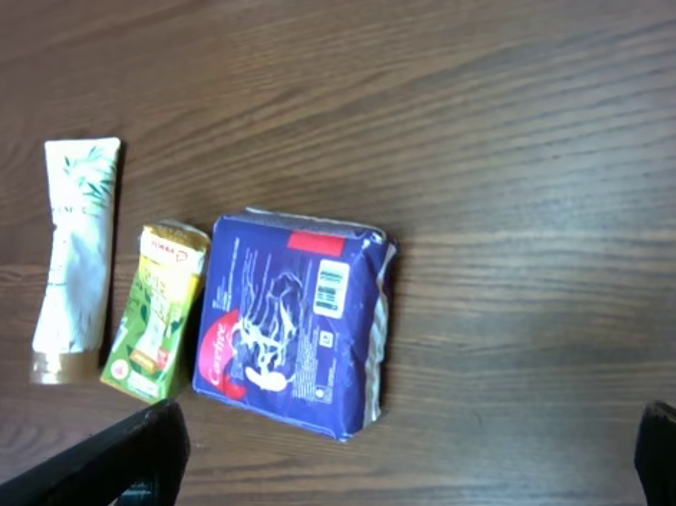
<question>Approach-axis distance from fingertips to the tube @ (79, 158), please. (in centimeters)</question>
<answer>33.4 cm.</answer>
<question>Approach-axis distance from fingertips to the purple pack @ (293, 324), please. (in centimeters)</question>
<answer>17.1 cm.</answer>
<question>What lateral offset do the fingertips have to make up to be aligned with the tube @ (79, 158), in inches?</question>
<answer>Left by 11.6 in.</answer>
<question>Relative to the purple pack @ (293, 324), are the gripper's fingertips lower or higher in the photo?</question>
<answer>Lower.</answer>
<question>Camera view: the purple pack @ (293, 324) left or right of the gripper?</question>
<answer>Left.</answer>
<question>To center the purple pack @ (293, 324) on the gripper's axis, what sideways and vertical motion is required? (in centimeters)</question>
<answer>Left by 7.2 cm, then down by 8.6 cm.</answer>
